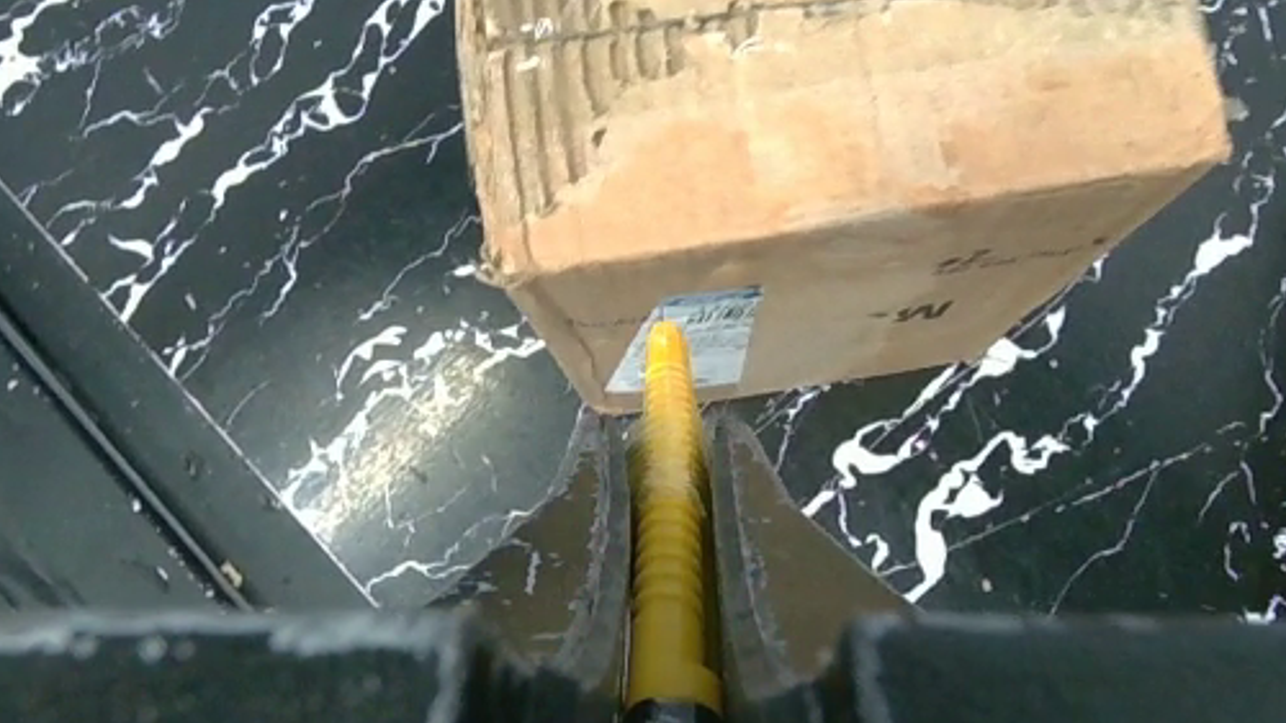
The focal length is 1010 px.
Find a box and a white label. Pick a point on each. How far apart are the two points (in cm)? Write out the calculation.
Box: pixel (826, 86), depth ≈ 22.3 cm
White label: pixel (718, 320), depth ≈ 28.5 cm
Difference in the image plane ≈ 5.6 cm
Depth difference = 28.5 - 22.3 = 6.2 cm
Distance = √(difference in the image plane² + depth difference²) = √(5.6² + 6.2²) = 8.4 cm
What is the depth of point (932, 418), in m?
0.422
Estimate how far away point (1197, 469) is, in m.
0.414
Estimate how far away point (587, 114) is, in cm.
22.2
